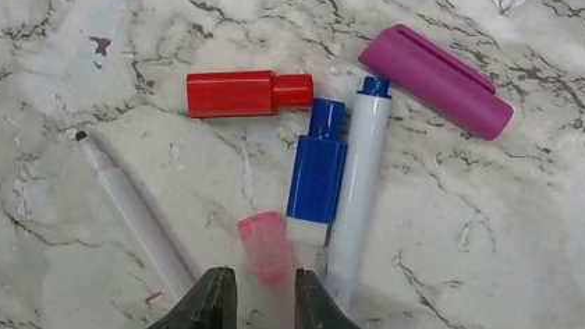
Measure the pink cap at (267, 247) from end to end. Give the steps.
Physical size ≈ 2.2 cm
Edge pixels: (258, 215), (279, 283)
Size in pixels = √((279 − 258)² + (283 − 215)²) = 71 px
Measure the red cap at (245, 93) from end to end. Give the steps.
Physical size ≈ 3.4 cm
Edge pixels: (188, 96), (312, 90)
Size in pixels = √((312 − 188)² + (96 − 90)²) = 124 px
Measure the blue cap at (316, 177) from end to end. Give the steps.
Physical size ≈ 3.3 cm
Edge pixels: (309, 221), (329, 100)
Size in pixels = √((329 − 309)² + (221 − 100)²) = 123 px
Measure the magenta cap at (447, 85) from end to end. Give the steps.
Physical size ≈ 4.0 cm
Edge pixels: (375, 39), (506, 123)
Size in pixels = √((506 − 375)² + (123 − 39)²) = 156 px
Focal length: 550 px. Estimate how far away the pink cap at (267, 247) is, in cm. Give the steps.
Distance from the camera = focal length × physical size ÷ size in pixels = 550 × 2.2 ÷ 71 = 17.0 cm
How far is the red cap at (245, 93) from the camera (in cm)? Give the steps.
Distance from the camera = focal length × physical size ÷ size in pixels = 550 × 3.4 ÷ 124 = 15.1 cm
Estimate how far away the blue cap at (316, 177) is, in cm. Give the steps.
Distance from the camera = focal length × physical size ÷ size in pixels = 550 × 3.3 ÷ 123 = 14.8 cm
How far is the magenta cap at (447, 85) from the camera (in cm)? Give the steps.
Distance from the camera = focal length × physical size ÷ size in pixels = 550 × 4.0 ÷ 156 = 14.1 cm
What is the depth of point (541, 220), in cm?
15.3
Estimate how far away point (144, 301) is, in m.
0.174
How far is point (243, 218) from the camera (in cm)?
16.4
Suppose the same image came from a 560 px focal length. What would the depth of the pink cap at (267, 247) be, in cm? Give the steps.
Distance from the camera = focal length × physical size ÷ size in pixels = 560 × 2.2 ÷ 71 = 17.4 cm
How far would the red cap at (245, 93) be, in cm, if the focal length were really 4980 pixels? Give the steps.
Distance from the camera = focal length × physical size ÷ size in pixels = 4980 × 3.4 ÷ 124 = 136.5 cm
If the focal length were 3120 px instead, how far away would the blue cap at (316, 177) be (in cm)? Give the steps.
Distance from the camera = focal length × physical size ÷ size in pixels = 3120 × 3.3 ÷ 123 = 83.7 cm
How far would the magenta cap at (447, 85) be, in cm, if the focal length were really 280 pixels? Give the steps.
Distance from the camera = focal length × physical size ÷ size in pixels = 280 × 4.0 ÷ 156 = 7.2 cm
